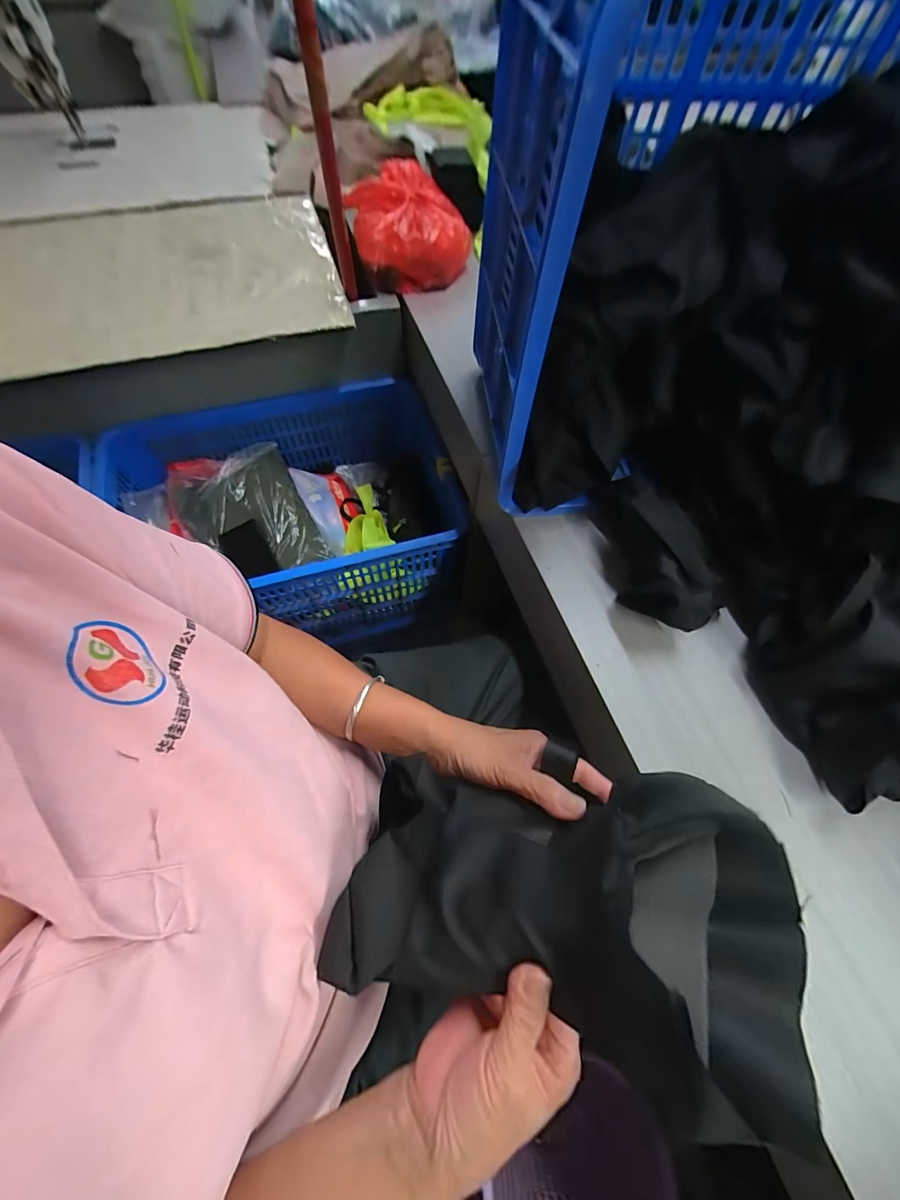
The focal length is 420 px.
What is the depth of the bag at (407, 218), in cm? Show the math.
Edge pixels: (366, 178), (447, 287)
Physical span ≈ 25.1 cm
Span in the image = sqrt((447 - 366)^2 + (287 - 178)^2) = 136 px
Depth = focal length * physical span / span in the image = 420 * 25.1 / 136 = 77.5 cm
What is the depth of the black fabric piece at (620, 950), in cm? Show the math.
Edge pixels: (321, 946), (824, 1140)
Physical span ≈ 32.3 cm
Span in the image = sqrt((824 - 321)^2 + (1140 - 946)^2) = 539 px
Depth = focal length * physical span / span in the image = 420 * 32.3 / 539 = 25.2 cm
